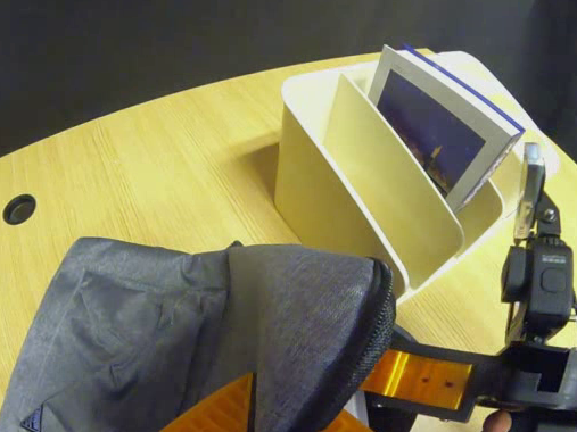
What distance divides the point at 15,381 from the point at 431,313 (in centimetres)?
48.3

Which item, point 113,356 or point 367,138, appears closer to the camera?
point 113,356

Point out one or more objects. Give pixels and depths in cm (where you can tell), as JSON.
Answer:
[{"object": "cream bookshelf", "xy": [355, 182]}, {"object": "grey schoolbag", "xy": [174, 330], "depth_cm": 32.1}, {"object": "wooden table", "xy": [129, 171], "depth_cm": 48.8}]

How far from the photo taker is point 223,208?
463 mm

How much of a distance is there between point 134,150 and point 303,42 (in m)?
0.397

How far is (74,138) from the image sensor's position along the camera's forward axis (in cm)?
52.1

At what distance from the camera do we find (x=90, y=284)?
335 millimetres

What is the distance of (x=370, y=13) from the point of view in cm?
64.1

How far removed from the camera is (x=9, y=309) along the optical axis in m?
0.336

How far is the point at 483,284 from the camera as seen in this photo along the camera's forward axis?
43.2cm

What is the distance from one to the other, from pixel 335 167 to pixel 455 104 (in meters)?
0.137

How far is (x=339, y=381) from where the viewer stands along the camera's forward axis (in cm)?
10.3

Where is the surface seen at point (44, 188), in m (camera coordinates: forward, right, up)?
(0.455, -0.361, 0.053)

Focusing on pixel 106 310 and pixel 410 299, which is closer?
pixel 106 310

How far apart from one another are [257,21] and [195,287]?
496mm

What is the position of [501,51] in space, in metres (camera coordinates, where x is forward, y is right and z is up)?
(0.727, 0.550, 0.482)

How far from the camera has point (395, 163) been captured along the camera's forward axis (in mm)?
365
